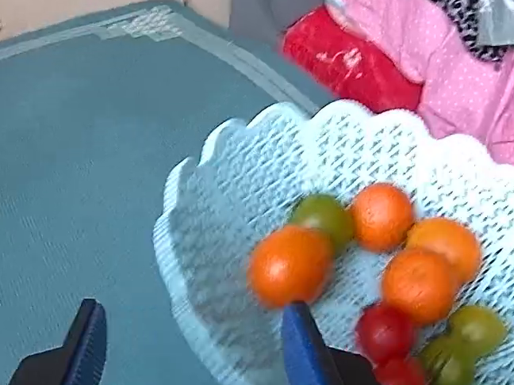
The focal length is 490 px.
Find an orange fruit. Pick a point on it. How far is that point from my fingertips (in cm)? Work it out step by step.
Where the fingertips would meet: at (189, 320), depth ≈ 13.1 cm
Orange fruit: at (289, 267), depth ≈ 20.6 cm
Forward = object depth - fingertip depth = 20.6 - 13.1 = 7.5 cm
Right of the fingertips ≈ 4.3 cm
Down from the fingertips ≈ -0.3 cm
Total distance = √(forward² + right² + down²) = √(7.5² + 4.3² + (-0.3)²) = 8.7 cm
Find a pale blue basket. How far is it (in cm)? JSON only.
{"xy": [228, 199], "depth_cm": 23.8}
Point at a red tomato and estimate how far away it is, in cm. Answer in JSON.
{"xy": [382, 331], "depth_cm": 18.6}
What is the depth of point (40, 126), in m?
0.345
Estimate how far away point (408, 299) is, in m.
0.200
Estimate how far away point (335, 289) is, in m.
0.234
